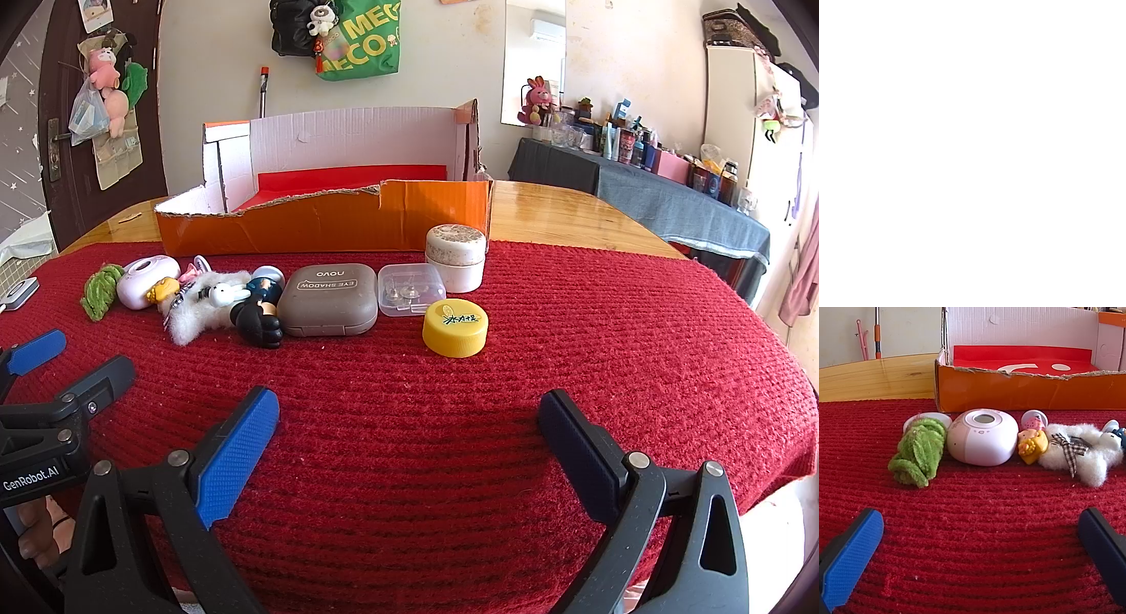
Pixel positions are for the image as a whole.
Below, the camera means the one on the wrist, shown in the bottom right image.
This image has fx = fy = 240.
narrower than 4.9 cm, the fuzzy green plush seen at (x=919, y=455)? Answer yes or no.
yes
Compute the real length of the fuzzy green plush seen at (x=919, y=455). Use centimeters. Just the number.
4.4
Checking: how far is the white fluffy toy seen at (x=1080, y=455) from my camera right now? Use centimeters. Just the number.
13.5
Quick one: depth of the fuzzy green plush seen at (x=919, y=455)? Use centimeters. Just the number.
12.4
